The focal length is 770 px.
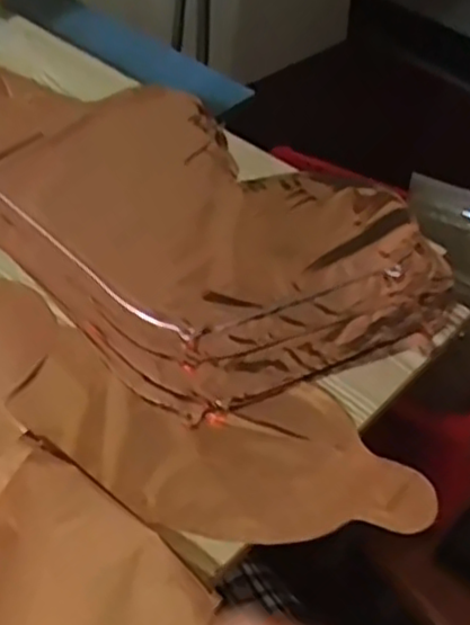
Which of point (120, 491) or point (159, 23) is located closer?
point (120, 491)

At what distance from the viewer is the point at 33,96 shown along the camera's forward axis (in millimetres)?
656

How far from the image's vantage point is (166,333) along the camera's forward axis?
0.467 metres

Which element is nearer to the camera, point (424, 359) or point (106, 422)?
point (106, 422)

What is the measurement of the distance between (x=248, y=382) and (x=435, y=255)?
184 millimetres

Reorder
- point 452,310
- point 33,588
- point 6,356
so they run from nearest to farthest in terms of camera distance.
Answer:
point 33,588, point 6,356, point 452,310

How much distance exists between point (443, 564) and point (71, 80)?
1.841 feet

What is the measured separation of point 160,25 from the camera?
55.51 inches

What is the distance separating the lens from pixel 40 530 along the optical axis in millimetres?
350

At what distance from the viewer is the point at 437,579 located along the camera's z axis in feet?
2.378

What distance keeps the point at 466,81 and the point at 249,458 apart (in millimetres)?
2304

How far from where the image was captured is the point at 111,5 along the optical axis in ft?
4.530

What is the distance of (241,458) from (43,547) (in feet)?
0.391

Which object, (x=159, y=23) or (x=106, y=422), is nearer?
(x=106, y=422)

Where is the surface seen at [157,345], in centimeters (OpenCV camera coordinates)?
(-4.7, 2.0, 46.0)

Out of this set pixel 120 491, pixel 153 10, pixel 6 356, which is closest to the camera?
pixel 120 491

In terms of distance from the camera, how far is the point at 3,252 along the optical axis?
509 mm

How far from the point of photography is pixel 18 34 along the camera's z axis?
71.7 centimetres

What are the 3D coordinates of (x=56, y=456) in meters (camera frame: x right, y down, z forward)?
(-0.093, 0.075, 0.389)

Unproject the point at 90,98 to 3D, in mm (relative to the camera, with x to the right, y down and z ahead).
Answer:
(-122, -179, 656)

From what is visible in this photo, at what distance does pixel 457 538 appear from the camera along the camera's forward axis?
739mm

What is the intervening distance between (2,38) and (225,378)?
0.442 meters

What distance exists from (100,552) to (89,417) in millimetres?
90
